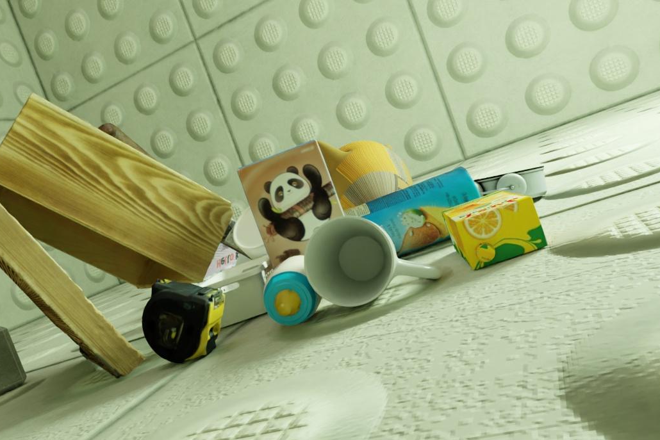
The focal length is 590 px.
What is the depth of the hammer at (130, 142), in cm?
78.0
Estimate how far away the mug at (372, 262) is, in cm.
49.7
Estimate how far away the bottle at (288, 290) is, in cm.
51.7
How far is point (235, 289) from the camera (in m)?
0.64
